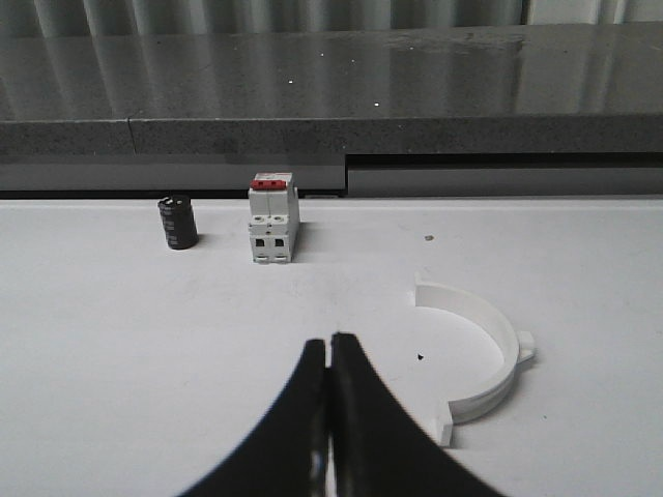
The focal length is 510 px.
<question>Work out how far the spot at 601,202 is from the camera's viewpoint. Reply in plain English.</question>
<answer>It's about 21.5 inches away.</answer>
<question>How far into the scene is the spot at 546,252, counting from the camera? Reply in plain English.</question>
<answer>The spot at 546,252 sits about 18.4 inches away.</answer>
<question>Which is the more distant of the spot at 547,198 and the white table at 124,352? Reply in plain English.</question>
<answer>Probably the spot at 547,198.</answer>
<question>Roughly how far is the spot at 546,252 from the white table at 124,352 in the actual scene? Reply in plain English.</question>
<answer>Looks like 14.4 inches.</answer>
